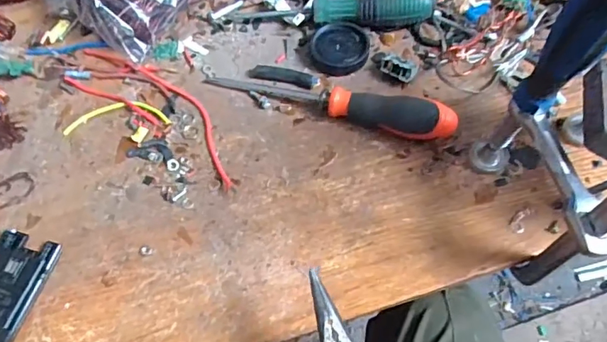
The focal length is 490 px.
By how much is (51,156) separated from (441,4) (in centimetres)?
37.7

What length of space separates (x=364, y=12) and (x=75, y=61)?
275 mm

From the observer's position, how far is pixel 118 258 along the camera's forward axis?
36.9 centimetres

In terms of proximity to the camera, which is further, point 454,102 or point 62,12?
point 62,12

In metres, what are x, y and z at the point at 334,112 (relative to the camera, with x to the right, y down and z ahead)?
(0.025, -0.048, 0.400)

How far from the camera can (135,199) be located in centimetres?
39.2

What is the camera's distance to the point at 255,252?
14.33 inches

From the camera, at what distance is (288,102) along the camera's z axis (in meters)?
0.425

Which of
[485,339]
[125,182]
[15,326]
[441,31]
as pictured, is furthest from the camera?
[485,339]

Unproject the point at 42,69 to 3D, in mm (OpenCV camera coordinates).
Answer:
(-247, -96, 460)

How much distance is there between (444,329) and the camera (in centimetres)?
49.0

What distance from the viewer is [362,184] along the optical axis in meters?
0.385

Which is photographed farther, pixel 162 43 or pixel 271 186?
pixel 162 43

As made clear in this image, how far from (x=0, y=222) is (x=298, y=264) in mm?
240

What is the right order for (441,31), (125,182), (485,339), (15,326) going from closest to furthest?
(15,326), (125,182), (441,31), (485,339)

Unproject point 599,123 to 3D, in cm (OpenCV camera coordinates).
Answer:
(16.9, -2.7, 27.8)

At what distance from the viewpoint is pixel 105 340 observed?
341mm

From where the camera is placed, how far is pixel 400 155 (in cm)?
39.3

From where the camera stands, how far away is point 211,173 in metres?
0.396

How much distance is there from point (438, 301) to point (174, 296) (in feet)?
0.935

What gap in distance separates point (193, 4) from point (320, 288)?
334 mm

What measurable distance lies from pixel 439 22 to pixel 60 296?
1.287 ft
